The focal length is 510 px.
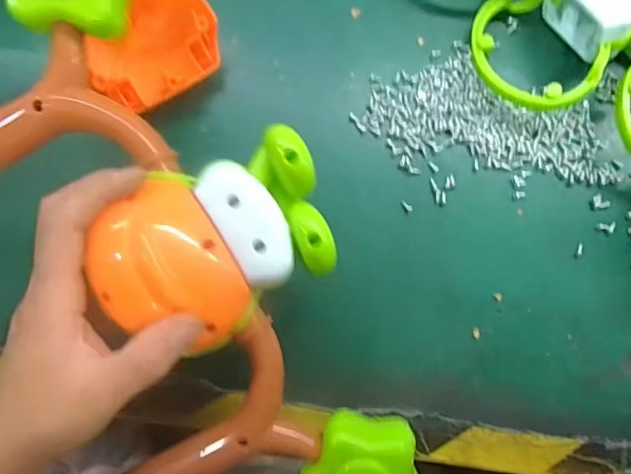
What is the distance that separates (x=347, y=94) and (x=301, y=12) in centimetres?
7.1

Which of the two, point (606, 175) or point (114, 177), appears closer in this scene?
point (114, 177)

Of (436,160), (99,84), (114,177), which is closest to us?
(114,177)

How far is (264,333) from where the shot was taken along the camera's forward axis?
0.28 m

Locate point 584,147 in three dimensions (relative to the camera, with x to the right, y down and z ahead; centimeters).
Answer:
(19.7, -6.5, 36.9)

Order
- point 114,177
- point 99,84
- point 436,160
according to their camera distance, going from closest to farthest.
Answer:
point 114,177
point 99,84
point 436,160

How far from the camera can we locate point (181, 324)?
24.0 cm

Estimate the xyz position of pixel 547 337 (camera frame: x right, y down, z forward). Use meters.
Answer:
(0.162, 0.070, 0.345)

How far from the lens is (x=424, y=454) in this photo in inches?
12.90

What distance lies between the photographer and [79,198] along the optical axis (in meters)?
0.24

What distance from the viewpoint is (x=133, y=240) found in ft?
0.80

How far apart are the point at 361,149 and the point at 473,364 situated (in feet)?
0.55

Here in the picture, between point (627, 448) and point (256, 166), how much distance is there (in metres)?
0.31

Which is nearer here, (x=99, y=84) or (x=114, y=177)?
(x=114, y=177)

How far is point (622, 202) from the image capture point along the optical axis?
14.34 inches

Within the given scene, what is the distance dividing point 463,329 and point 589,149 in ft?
0.54

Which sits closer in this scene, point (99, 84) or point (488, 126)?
point (99, 84)

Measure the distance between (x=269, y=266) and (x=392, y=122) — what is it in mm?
161

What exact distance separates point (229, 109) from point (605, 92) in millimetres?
278

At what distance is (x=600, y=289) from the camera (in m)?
0.35

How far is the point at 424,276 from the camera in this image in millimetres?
351

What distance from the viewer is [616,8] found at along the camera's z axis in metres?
0.34

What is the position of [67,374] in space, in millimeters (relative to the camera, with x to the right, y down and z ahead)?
(-113, 63, 239)
